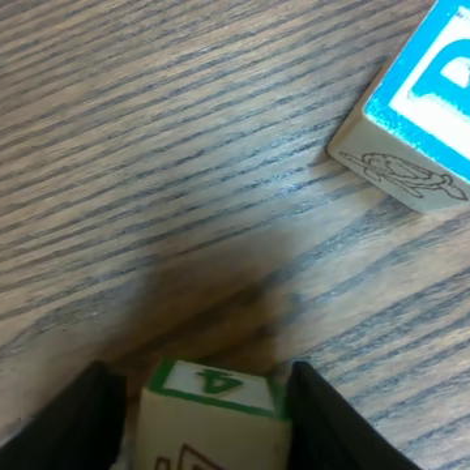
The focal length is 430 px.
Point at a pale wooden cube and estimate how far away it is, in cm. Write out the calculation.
Position in the image: (212, 411)
Edges: (140, 414), (285, 414)
Size in pixels = 285 − 140 = 145 px
Actual size ≈ 2.8 cm
Depth = focal length × actual size ÷ size in pixels = 430 × 2.8 ÷ 145 = 8.3 cm
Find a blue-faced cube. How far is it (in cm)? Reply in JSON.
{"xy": [456, 111], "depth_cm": 7.7}
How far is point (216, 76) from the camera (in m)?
0.113
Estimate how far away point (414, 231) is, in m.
0.106
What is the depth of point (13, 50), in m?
0.120
